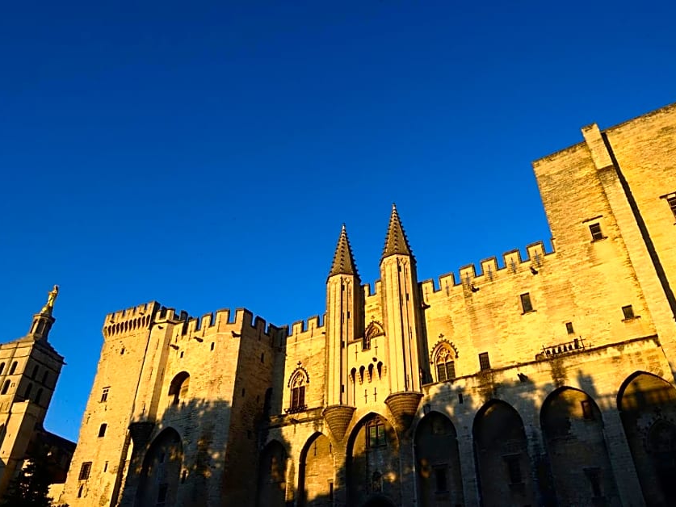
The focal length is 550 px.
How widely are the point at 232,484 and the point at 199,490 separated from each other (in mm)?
1613

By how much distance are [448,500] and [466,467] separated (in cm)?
189

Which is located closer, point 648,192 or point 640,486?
point 640,486

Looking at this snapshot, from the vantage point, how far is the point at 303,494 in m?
26.6

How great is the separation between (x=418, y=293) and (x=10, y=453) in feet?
114

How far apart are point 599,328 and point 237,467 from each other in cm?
1866

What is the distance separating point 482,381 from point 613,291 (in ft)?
23.4

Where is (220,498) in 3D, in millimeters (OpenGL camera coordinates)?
(-5646, -11743, -26181)

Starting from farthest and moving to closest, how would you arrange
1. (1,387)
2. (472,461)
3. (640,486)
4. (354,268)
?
(1,387), (354,268), (472,461), (640,486)

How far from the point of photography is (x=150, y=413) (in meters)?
31.3

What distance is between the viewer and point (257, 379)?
31.9 metres

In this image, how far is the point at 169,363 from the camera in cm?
3343

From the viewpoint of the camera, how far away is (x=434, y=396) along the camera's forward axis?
79.6ft

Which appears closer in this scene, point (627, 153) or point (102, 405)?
point (627, 153)

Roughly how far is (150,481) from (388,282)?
1675 cm

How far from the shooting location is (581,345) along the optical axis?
23.9 metres

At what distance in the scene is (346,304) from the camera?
30734 millimetres

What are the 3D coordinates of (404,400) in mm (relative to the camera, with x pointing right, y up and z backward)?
(2975, -6625, -24564)

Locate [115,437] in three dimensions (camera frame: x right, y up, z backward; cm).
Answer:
(-1305, -1085, -3211)

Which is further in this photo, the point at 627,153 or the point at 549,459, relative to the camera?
the point at 627,153

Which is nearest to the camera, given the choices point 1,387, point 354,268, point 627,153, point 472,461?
point 472,461

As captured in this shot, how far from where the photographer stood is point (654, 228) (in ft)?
78.6

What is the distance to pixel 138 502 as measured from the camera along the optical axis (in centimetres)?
2924
